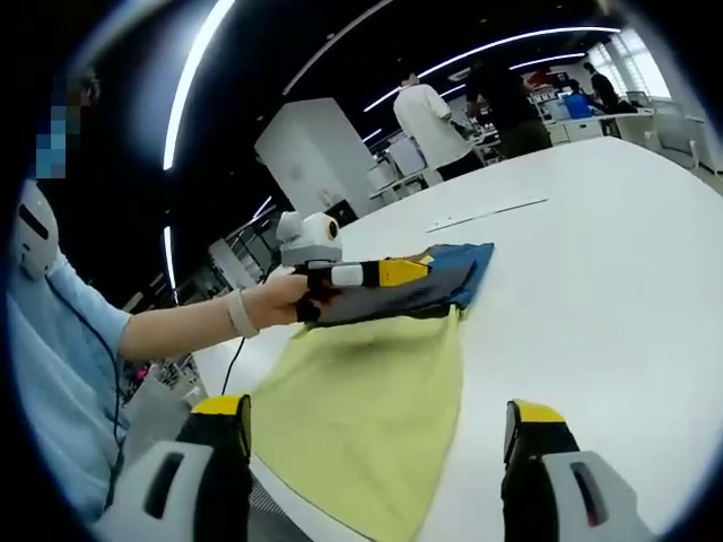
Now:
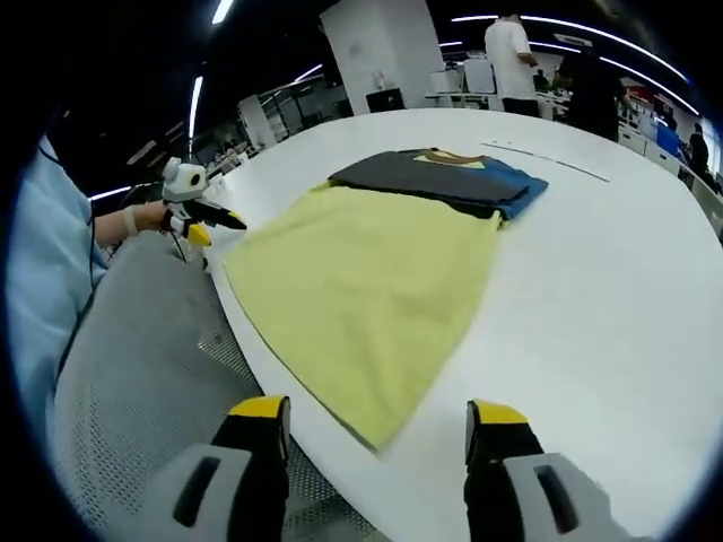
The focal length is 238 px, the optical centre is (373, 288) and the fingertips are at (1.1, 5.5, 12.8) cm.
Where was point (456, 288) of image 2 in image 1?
[434, 396]
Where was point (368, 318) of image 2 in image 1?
[367, 447]
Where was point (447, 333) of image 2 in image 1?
[438, 438]
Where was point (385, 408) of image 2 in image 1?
[399, 514]
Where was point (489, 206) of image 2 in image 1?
[444, 303]
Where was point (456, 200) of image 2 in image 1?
[416, 309]
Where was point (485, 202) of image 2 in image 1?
[440, 301]
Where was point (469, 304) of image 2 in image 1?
[451, 404]
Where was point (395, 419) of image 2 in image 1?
[412, 522]
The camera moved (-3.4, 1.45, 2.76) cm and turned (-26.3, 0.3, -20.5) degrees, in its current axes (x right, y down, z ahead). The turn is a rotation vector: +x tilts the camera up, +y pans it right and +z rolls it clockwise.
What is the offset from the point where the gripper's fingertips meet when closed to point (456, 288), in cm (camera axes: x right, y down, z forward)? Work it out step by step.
Same point in image 1: (434, 396)
Lens distortion: small
With the camera's turn undone = (434, 396) rotated by (26.3, -0.3, 20.5) degrees = (407, 295)
Shift in x = 407 − 456 = -49 px
Pixels from centre = 407 − 373 = 34 px
Depth = (focal length × move right − pixels from centre × move ahead) ÷ shift = (238 × (-3.4) − 34 × 2.76) ÷ (-49) = (-809.2 − 93.84) ÷ (-49) = -903.04 ÷ (-49) = 18.4 cm
Right of the camera ≈ 6.7 cm
Down from the camera ≈ 0.0 cm
From the fingertips = (right, down, depth) − fingertips = (6.7, 0.0, 18.4) − (1.1, 5.5, 12.8) = (5.6, -5.5, 5.6) cm
Between the fingers? no
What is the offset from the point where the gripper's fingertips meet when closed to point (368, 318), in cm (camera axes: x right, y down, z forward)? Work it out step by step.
Same point in image 1: (367, 447)
Lens distortion: too large to triangulate
Estimated depth ≈ 18.3 cm
Right of the camera = (x − centre x) × depth ÷ focal length = (368 − 373) × 18.3 ÷ 238 = -0.4 cm
Down from the camera = (y − centre y) × depth ÷ focal length = (318 − 288) × 18.3 ÷ 238 = 2.3 cm
From the fingertips = (right, down, depth) − fingertips = (-0.4, 2.3, 18.3) − (1.1, 5.5, 12.8) = (-1.5, -3.2, 5.5) cm
Between the fingers? no
